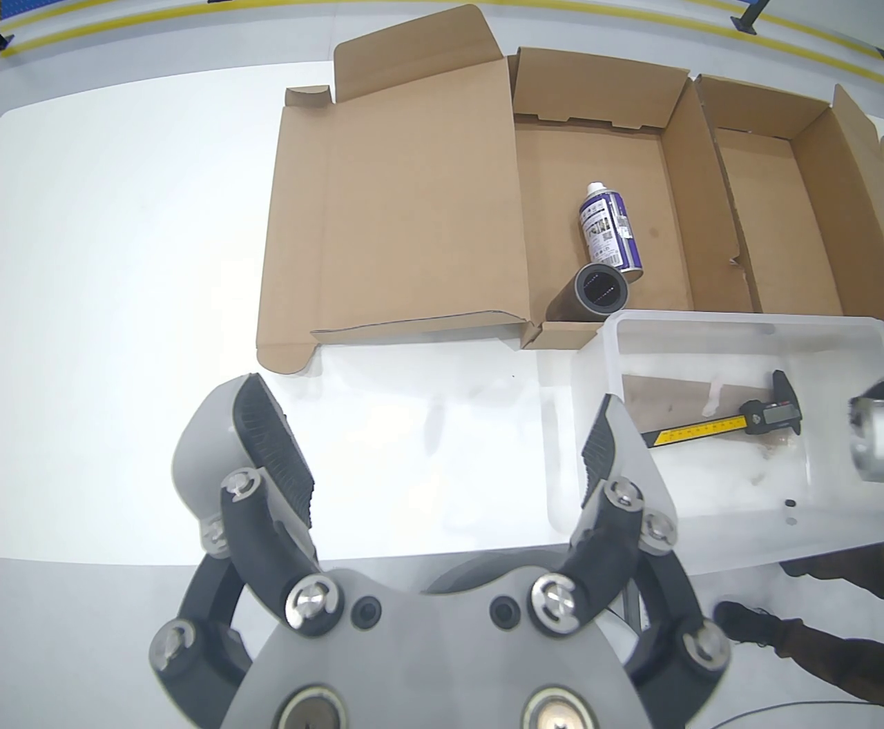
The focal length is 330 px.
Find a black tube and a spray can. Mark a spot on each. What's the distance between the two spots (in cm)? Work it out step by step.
Black tube: pixel (597, 292), depth ~ 30.6 cm
Spray can: pixel (606, 226), depth ~ 33.1 cm
Offset in the image plane ~ 7.8 cm
Depth offset = 33.1 - 30.6 = 2.5 cm
Total distance = sqrt(offset in the image plane**2 + depth offset**2) = sqrt(7.8**2 + 2.5**2) = 8.2 cm
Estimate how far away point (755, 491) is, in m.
0.33
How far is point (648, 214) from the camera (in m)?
0.38
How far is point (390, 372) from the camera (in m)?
0.34
